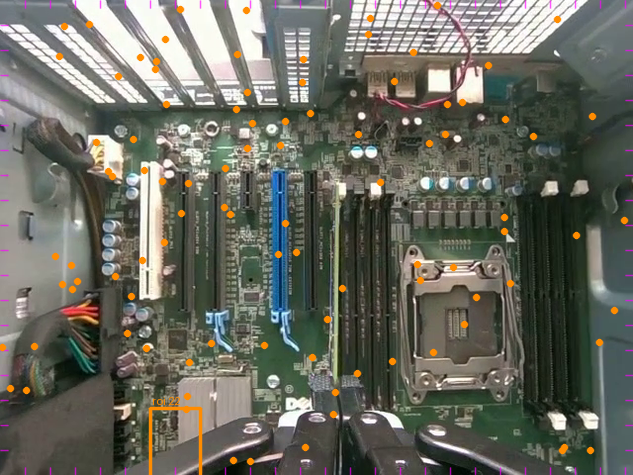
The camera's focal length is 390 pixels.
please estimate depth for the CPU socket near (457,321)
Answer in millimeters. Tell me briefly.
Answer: Somewhere near 256 millimetres.
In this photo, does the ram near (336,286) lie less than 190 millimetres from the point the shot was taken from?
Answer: no
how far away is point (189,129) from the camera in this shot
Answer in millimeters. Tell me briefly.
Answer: Around 259 millimetres.
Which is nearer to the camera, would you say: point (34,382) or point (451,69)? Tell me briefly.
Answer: Point (34,382) is closer to the camera.
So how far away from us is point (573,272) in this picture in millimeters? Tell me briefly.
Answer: I'd say 259 millimetres.
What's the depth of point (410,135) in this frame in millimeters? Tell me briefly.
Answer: It's about 265 millimetres away.
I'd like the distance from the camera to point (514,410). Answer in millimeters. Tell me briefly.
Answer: I'd say 257 millimetres.
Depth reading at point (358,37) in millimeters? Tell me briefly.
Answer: The depth is 213 millimetres.
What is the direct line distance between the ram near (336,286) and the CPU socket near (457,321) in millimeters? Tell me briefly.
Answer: About 83 millimetres.
